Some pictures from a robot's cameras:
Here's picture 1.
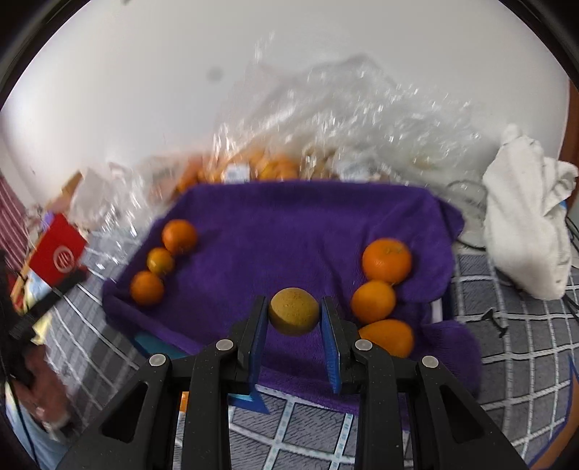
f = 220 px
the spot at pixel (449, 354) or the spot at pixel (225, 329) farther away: The spot at pixel (225, 329).
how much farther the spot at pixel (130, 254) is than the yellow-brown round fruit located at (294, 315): 18.3 cm.
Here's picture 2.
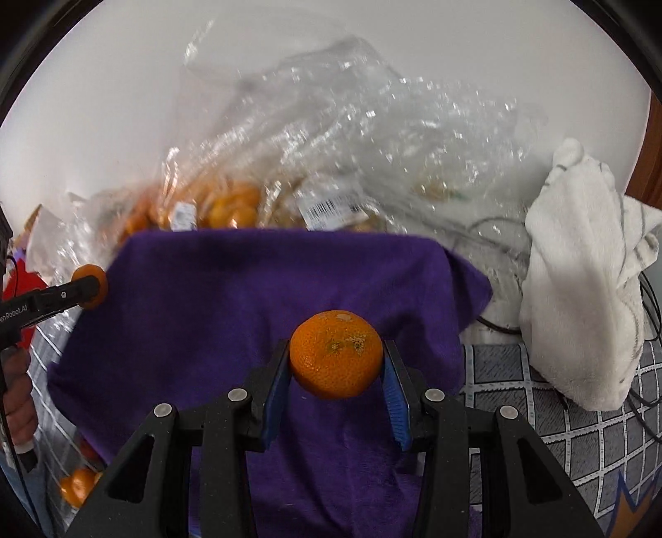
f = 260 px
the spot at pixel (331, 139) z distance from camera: 21.9 cm.
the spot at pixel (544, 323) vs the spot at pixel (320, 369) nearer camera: The spot at pixel (320, 369).
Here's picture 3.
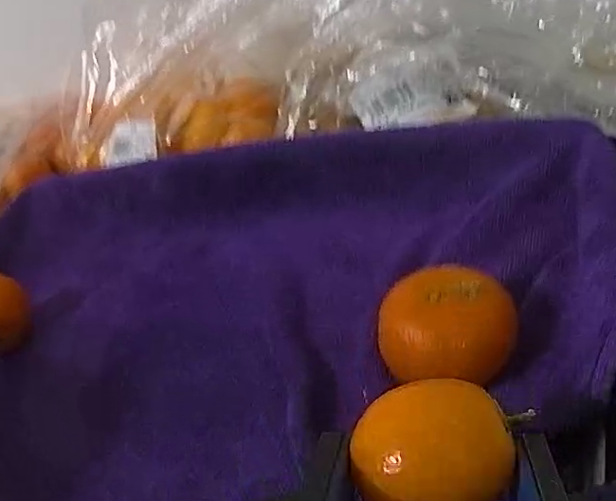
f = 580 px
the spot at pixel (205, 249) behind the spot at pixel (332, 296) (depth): 5.7 cm.
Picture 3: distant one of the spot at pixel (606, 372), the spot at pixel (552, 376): The spot at pixel (552, 376).
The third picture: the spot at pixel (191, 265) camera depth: 27.3 cm.
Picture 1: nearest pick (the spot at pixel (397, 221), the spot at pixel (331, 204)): The spot at pixel (397, 221).
